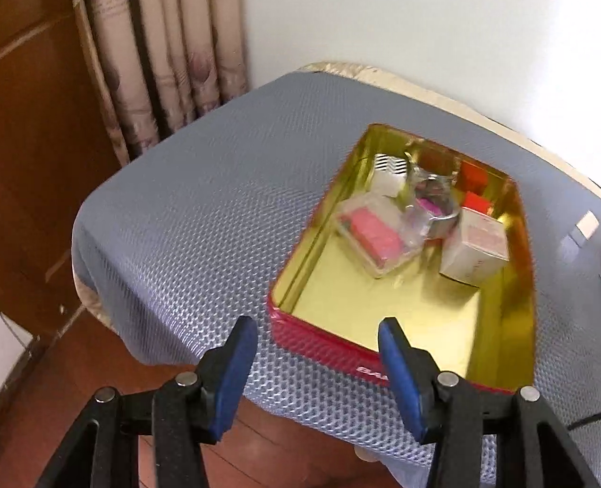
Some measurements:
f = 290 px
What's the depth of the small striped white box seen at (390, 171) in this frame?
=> 26.2 cm
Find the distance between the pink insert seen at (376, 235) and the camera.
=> 23.6 cm
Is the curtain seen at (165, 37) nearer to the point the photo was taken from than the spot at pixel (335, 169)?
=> no
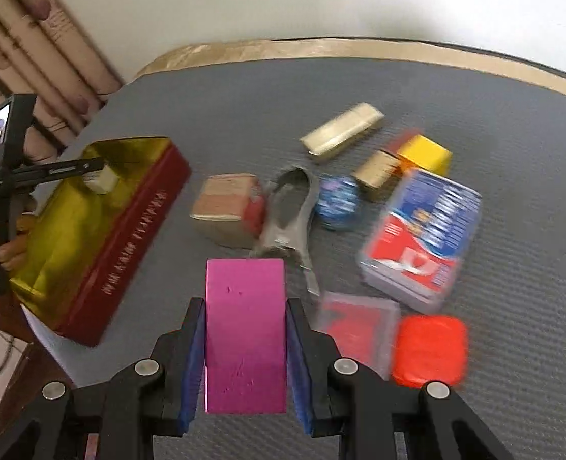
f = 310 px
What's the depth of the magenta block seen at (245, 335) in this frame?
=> 10.7 cm
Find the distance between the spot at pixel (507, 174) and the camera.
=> 22.1 cm
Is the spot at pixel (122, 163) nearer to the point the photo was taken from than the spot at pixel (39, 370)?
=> yes
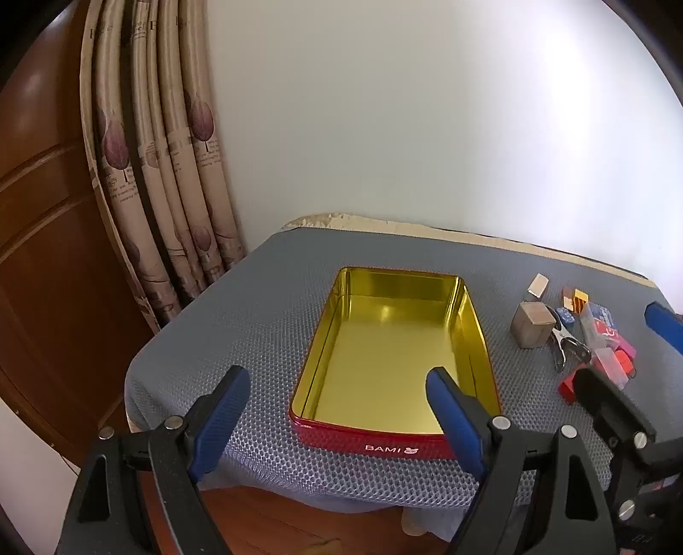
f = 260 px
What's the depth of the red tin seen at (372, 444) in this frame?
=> 17.3 cm
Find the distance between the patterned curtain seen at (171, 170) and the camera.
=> 58.7 cm
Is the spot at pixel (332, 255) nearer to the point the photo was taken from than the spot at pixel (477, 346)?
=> no
